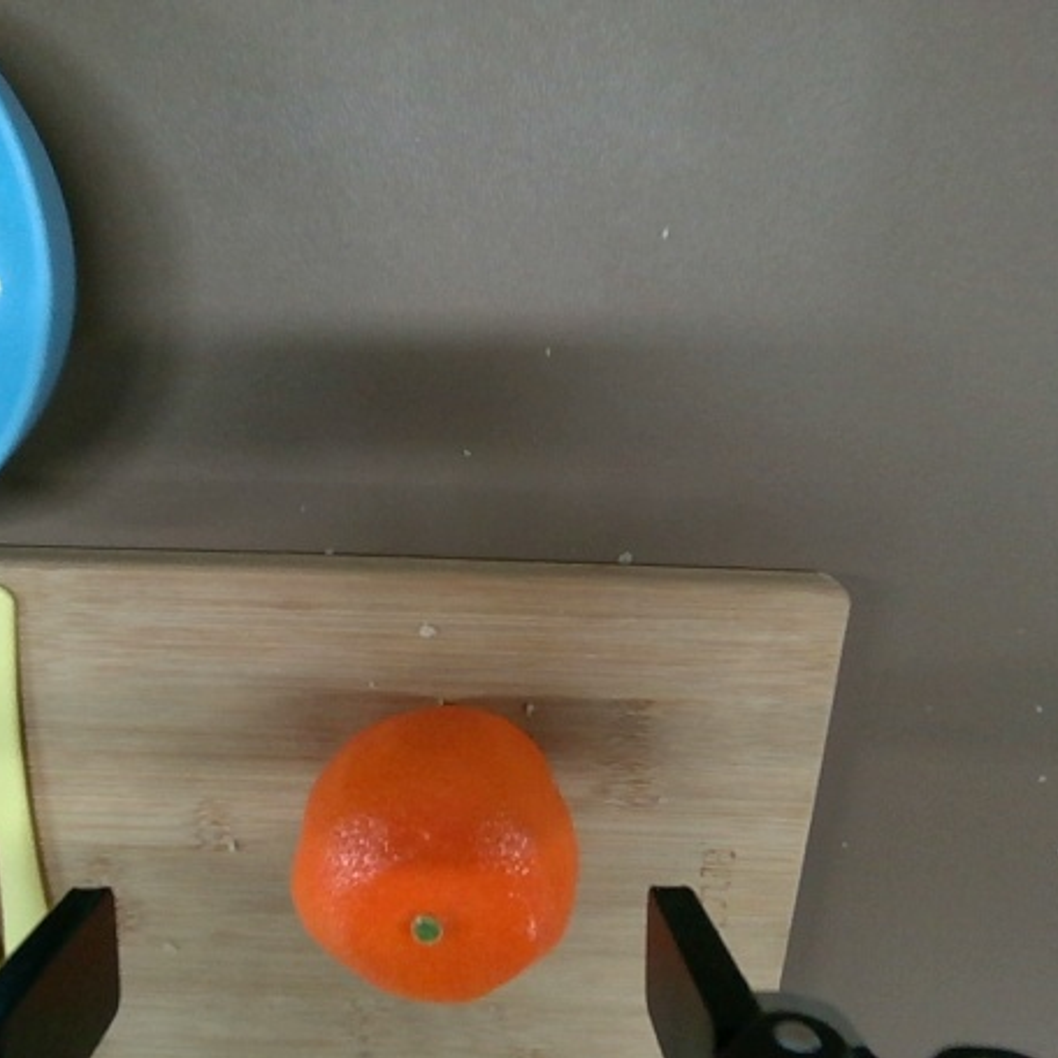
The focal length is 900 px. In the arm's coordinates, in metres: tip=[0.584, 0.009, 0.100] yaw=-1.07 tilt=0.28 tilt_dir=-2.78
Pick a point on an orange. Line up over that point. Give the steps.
Orange: pixel (437, 859)
Going straight down, the gripper lands at: (415, 669)
Error right in the picture: about 0.008 m
Error up in the picture: about -0.018 m
Picture right, in the arm's axes = (cos(yaw), sin(yaw)) = (cos(-1.07), sin(-1.07)) = (0.480, -0.877)
Picture up, in the arm's axes = (-sin(yaw), cos(yaw)) = (0.877, 0.480)
Move = error right * picture right + error up * picture up = 0.008 * (0.480, -0.877) + (-0.018) * (0.877, 0.480) = (-0.012, -0.016) m
New position = tip + move = (0.584, 0.009) + (-0.012, -0.016) = (0.572, -0.007) m
Distance to move = sqrt((-0.012)^2 + (-0.016)^2) = 0.02000 m
Lined up to begin with (within 0.02 m)? 0.02000 >= 0.02, so no
